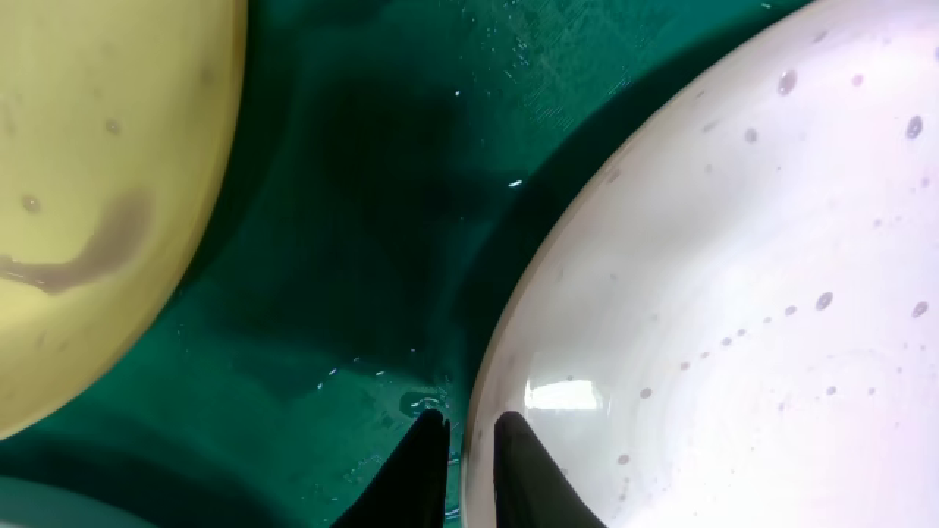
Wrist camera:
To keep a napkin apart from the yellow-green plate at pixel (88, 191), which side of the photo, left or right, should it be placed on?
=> right
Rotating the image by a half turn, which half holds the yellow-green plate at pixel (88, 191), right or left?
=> right
